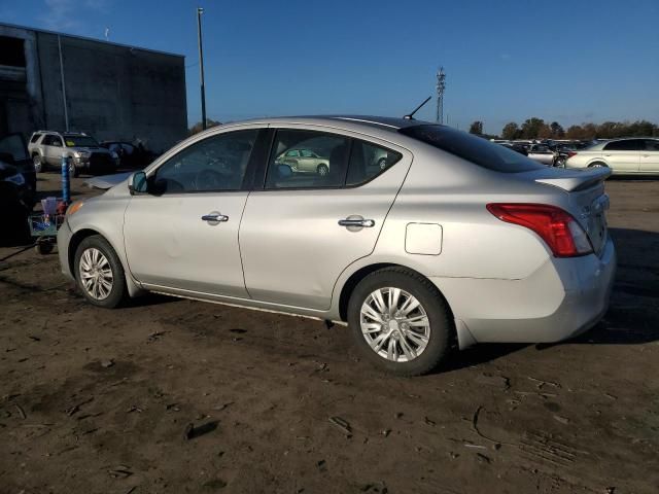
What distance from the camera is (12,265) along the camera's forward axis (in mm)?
7004

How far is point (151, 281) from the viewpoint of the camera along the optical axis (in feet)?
15.4

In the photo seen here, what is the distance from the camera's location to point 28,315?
16.3 feet

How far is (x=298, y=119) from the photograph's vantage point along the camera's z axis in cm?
413

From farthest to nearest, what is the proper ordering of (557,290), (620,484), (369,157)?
(369,157) → (557,290) → (620,484)

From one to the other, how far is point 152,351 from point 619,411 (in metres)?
3.10

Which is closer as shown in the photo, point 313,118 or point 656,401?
point 656,401

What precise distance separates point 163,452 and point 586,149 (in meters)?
21.2

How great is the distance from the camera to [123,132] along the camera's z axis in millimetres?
42969

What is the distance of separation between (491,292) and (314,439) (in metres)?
1.30

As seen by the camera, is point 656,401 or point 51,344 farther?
point 51,344

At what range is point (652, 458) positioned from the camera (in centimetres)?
269

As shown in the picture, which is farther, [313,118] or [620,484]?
[313,118]

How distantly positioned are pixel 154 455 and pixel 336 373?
1.31 meters

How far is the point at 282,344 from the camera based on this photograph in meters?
4.24

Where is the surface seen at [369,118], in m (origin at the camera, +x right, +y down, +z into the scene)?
(0.29, -0.95, 4.14)

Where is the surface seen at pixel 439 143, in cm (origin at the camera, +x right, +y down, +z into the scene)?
(73, -69, 371)

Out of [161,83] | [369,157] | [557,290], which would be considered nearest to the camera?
[557,290]

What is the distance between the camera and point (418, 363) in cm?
353

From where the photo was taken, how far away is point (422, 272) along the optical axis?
3.37 m

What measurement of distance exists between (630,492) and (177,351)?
2.97 metres

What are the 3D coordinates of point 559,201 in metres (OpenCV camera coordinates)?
(1.30, -0.26, 3.16)

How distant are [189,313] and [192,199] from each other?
114 cm
